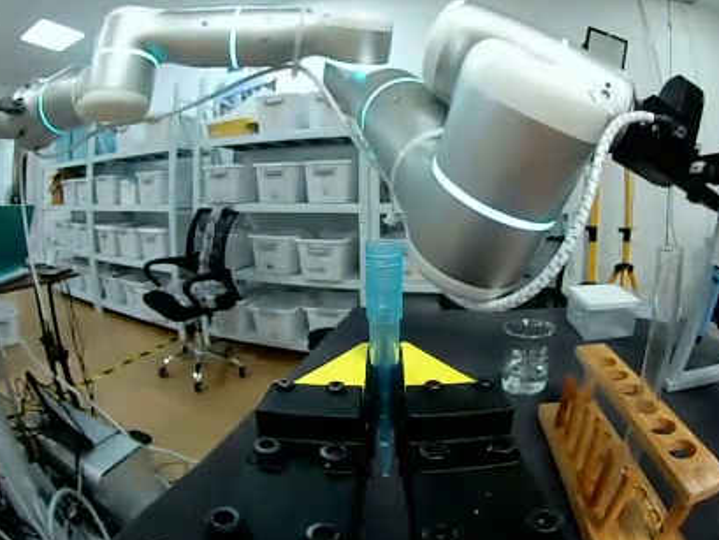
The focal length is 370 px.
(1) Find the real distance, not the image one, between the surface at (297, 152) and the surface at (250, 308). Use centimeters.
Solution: It's about 108.6 cm.
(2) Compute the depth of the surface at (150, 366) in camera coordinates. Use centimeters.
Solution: The depth is 199.3 cm.
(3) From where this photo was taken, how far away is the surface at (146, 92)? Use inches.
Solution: Its depth is about 18.5 in.
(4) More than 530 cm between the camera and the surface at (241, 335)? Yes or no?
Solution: no
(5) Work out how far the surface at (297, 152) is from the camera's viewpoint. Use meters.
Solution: 2.416 m, roughly.
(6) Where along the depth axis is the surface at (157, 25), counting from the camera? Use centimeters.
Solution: 41.9 cm from the camera.
